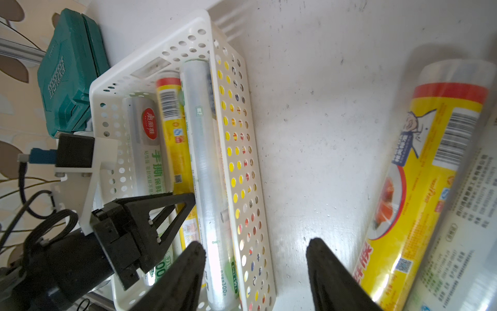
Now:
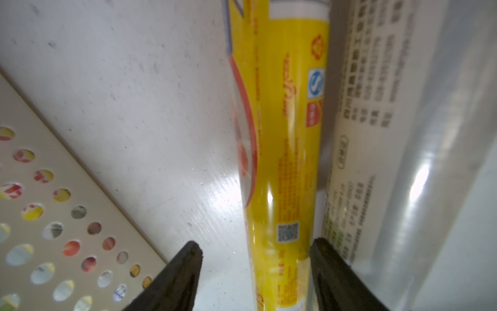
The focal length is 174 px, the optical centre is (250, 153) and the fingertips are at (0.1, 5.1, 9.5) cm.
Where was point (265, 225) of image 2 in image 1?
[388, 254]
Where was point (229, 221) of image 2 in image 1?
[334, 248]
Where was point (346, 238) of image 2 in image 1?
[444, 285]
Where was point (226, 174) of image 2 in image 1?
[348, 216]
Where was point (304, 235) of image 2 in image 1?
[412, 273]
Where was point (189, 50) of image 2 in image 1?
[358, 146]
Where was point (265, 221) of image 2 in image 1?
[389, 252]
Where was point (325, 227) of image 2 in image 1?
[425, 277]
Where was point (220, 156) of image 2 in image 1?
[350, 204]
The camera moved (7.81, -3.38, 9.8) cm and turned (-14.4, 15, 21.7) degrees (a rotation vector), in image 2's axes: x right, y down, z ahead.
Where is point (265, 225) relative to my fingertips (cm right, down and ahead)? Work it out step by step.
Match in image 1: (388, 254)
Lens distortion: small, but non-square pixels can throw off triangulation
Estimated depth ≈ 7.8 cm
Right of the camera ≈ 0.7 cm
Down from the camera ≈ 3.0 cm
From the fingertips = (right, down, depth) - fingertips = (0.7, 3.0, 7.8) - (0.1, 5.1, 9.5) = (0.6, -2.1, -1.7) cm
Between the fingers? no
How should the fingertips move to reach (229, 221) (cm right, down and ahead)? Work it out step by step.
Match in image 1: (334, 248)
Lens distortion: small
With the camera's turn undone = (334, 248) rotated by (14.4, -15, -21.7) degrees = (296, 169)
Disparity in x = 296 - 229 = 67 px
Pixels from centre = 296 - 250 = 46 px
Depth = (focal length * move right - pixels from centre * move ahead) / disparity = (174 * 7.81 - 46 * 9.8) / 67 = (1358.94 - 450.8) / 67 = 908.14 / 67 = 13.6 cm
Right of the camera ≈ -1.6 cm
Down from the camera ≈ 5.0 cm
From the fingertips = (right, down, depth) - fingertips = (-1.6, 5.0, 13.6) - (0.1, 5.1, 9.5) = (-1.7, -0.1, 4.1) cm
Between the fingers? no
